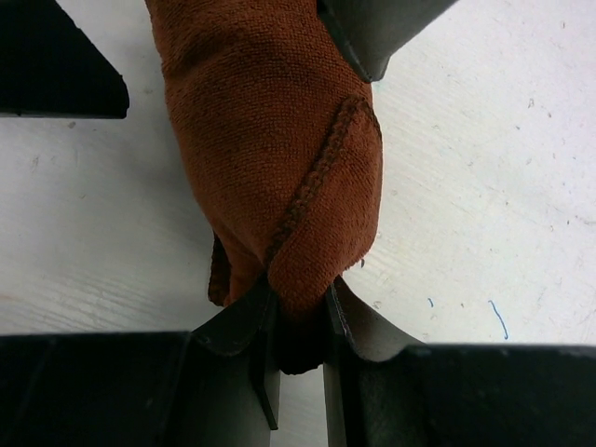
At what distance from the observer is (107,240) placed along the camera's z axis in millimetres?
159

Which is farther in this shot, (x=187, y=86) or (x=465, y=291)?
(x=465, y=291)

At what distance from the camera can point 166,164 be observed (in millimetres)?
169

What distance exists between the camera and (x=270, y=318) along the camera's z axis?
3.75 inches

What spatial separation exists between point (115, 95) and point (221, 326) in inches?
3.41

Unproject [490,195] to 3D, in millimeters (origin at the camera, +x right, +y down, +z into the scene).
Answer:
(107, -20, 211)

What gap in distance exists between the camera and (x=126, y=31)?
0.559 ft

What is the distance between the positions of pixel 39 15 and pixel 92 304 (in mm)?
109

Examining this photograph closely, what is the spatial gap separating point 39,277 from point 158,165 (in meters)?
0.068

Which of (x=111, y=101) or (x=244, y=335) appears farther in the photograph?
(x=111, y=101)

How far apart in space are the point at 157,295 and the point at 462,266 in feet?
0.517

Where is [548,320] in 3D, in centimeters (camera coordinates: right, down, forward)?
(14.2, 5.4, 21.2)

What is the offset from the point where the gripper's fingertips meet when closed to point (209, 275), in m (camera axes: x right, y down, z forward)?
(-0.042, 0.003, 0.019)

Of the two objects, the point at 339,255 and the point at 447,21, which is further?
the point at 447,21

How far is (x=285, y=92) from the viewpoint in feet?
0.372

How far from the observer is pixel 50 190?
0.156 m

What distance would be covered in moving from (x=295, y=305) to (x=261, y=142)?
2.00 inches

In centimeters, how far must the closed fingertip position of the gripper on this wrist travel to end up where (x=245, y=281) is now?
2.5

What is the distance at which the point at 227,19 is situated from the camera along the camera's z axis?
0.114 m

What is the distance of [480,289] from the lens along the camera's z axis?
0.203m

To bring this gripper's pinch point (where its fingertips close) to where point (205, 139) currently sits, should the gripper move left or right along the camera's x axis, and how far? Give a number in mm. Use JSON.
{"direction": "left", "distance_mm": 31}

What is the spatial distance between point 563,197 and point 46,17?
0.869 ft

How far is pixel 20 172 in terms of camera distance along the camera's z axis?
0.154 metres

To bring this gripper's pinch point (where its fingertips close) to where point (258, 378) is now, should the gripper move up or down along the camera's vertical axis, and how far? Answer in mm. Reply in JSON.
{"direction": "down", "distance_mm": 18}

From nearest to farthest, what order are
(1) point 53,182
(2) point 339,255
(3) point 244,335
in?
(3) point 244,335 < (2) point 339,255 < (1) point 53,182

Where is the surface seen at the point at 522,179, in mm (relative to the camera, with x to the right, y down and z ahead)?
(130, -30, 218)

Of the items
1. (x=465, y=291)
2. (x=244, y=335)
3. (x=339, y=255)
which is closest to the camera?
(x=244, y=335)
